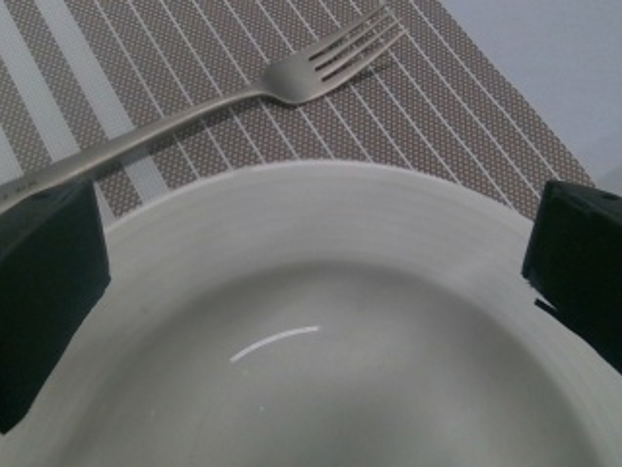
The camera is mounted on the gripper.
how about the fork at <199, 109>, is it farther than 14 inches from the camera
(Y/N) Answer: N
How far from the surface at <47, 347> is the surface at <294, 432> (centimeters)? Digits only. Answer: 8.6
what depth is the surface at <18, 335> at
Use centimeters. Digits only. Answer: 6.2
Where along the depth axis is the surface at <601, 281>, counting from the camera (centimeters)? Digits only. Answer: 7.6
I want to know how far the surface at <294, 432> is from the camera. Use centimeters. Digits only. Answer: 13.2
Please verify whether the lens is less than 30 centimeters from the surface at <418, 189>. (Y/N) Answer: Y
